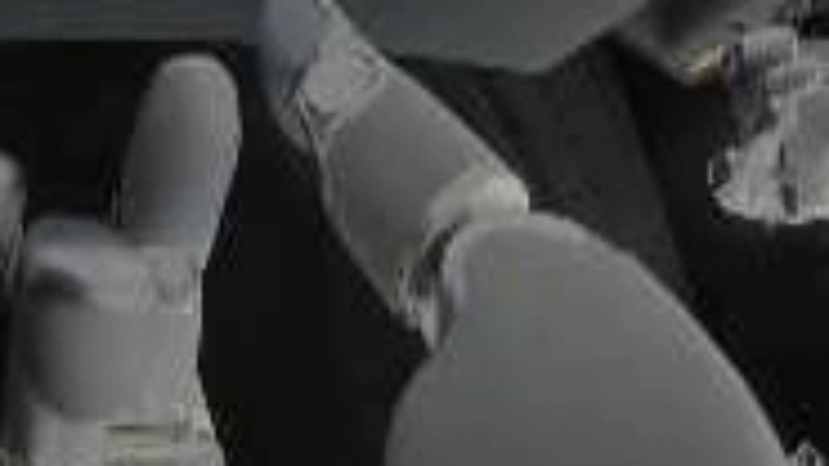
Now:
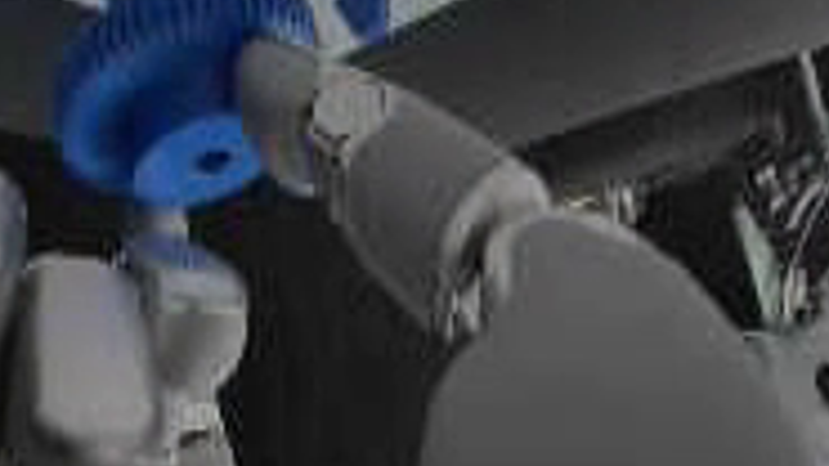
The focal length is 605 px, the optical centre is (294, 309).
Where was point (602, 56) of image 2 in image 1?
out of view
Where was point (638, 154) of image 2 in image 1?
out of view
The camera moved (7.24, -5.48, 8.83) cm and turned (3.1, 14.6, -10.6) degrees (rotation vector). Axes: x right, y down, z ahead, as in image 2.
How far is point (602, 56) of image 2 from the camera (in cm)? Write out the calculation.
In image 1: out of view, so can't triangulate
Depth ≈ 39.9 cm
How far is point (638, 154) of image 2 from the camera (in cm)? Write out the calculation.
In image 1: out of view, so can't triangulate
Depth ≈ 127.7 cm
